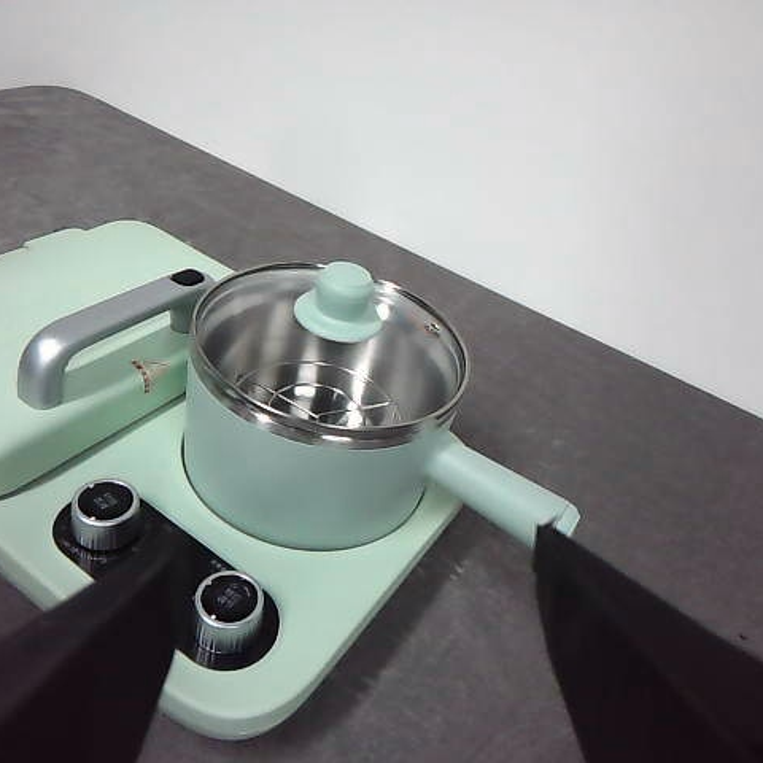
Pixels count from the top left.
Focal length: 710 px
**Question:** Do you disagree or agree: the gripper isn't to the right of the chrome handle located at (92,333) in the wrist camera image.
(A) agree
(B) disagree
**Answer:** (B) disagree

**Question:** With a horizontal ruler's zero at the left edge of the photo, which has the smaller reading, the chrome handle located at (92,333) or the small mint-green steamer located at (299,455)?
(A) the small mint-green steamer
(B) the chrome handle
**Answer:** (B) the chrome handle

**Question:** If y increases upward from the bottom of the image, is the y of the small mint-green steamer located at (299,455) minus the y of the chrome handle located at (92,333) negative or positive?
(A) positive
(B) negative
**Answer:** (B) negative

